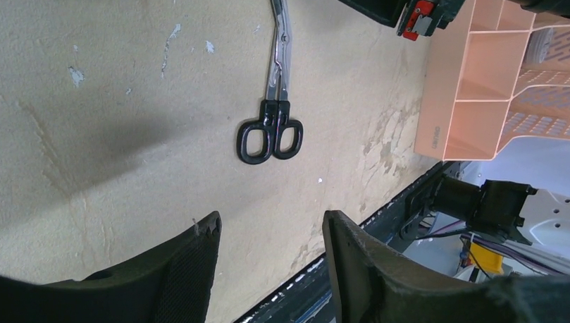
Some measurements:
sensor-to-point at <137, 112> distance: 16.5 centimeters
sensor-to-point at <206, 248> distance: 11.5 centimeters
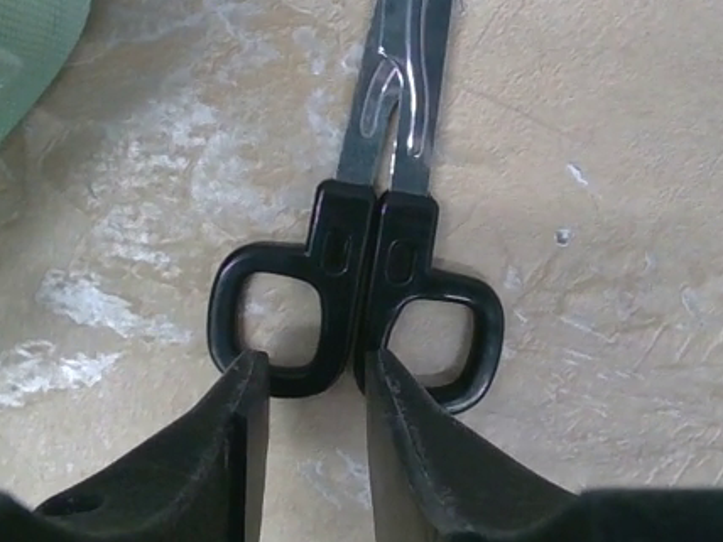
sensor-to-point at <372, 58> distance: 14.9 centimeters
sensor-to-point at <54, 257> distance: 15.3 centimeters
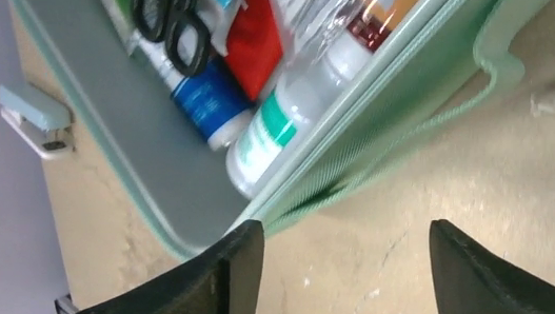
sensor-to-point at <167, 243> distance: 23.0 centimeters
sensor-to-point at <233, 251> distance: 11.4 centimeters
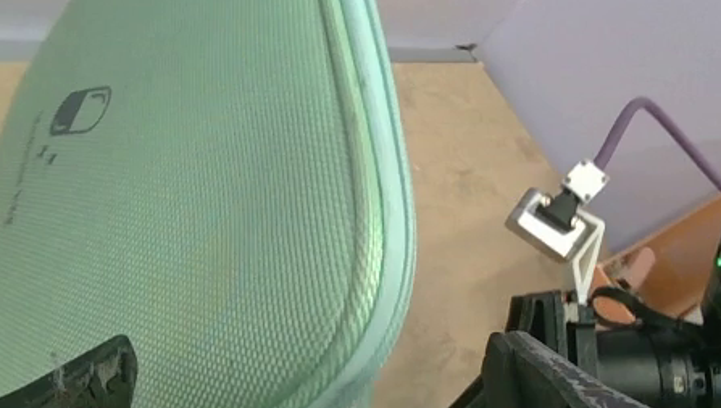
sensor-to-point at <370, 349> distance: 14.2 centimeters
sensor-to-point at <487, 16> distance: 97.4 centimeters
